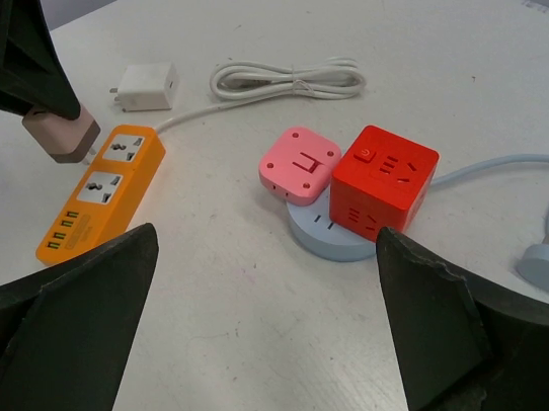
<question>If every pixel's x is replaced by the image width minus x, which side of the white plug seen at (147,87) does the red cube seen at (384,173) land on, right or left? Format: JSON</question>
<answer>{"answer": "left"}</answer>
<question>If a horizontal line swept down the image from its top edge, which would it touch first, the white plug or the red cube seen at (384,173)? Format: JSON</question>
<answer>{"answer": "the white plug"}</answer>
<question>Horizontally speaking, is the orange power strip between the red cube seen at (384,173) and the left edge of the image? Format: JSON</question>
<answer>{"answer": "yes"}</answer>
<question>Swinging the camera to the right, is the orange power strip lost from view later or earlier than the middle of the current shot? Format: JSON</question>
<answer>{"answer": "earlier"}</answer>
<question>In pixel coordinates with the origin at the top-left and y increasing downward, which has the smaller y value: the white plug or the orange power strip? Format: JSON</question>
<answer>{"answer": "the white plug"}</answer>
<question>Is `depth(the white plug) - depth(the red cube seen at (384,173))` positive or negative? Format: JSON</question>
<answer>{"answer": "positive"}</answer>
